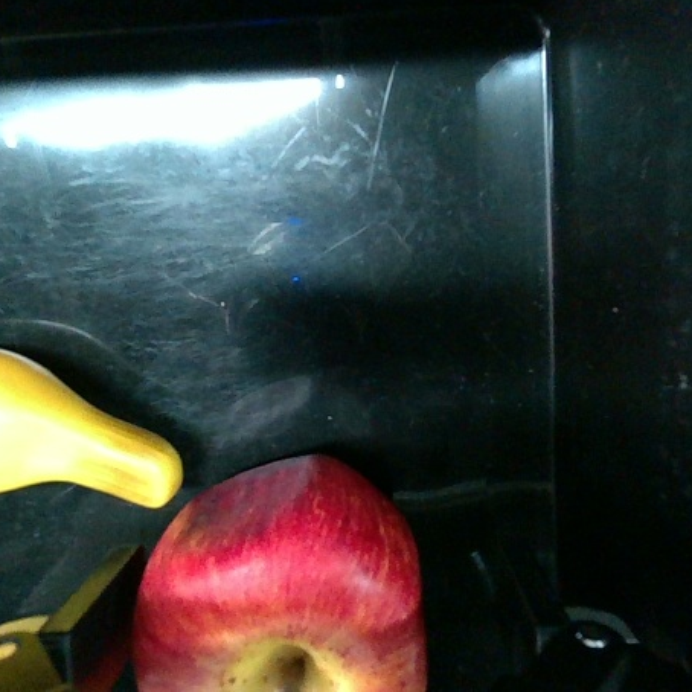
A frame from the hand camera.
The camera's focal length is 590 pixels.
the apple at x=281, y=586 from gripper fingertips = 4.7cm
